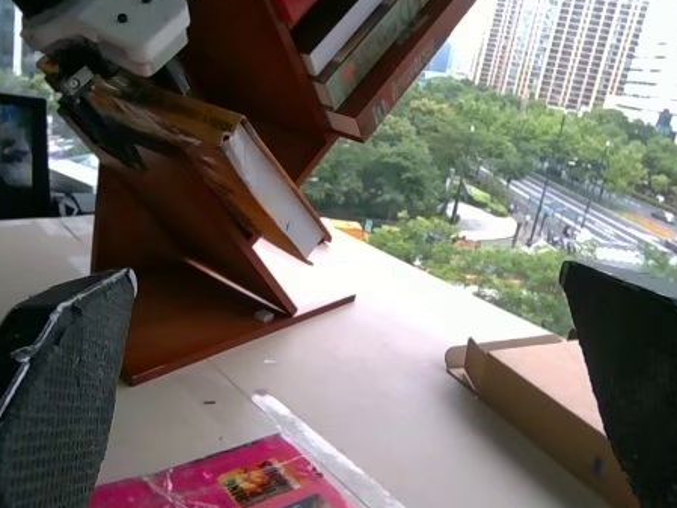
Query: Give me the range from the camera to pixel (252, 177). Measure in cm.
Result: Its depth is about 38.3 cm.
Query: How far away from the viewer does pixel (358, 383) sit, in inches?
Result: About 19.6 in from the camera.
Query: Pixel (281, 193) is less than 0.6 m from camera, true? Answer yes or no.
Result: yes
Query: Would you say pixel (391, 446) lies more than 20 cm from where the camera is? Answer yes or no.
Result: yes
